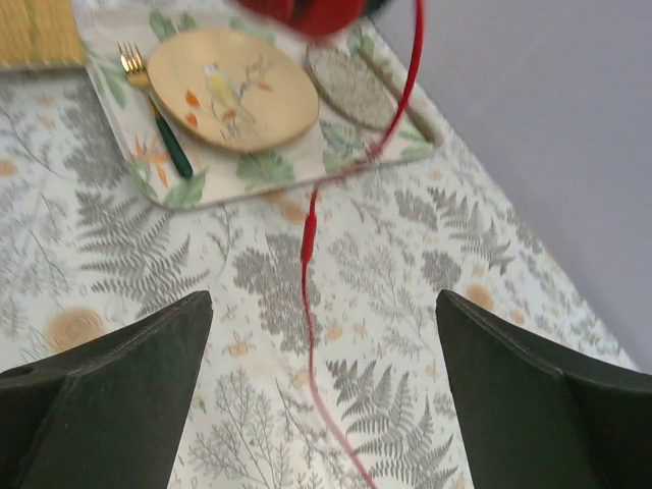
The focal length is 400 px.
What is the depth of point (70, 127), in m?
0.407
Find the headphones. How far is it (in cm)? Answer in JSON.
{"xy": [318, 19], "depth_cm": 15.7}
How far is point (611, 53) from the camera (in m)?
0.490
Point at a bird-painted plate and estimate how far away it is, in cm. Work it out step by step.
Pixel: (227, 86)
Opposite edges: (162, 43), (301, 135)
Size in the image = √((301 - 162)² + (135 - 43)²) = 167 px
Physical size ≈ 19.6 cm
Distance = focal length × physical size / size in the image = 400 × 19.6 / 167 = 46.9 cm
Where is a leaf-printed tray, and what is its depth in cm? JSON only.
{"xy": [227, 175], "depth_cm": 44.2}
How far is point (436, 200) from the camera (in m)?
0.556
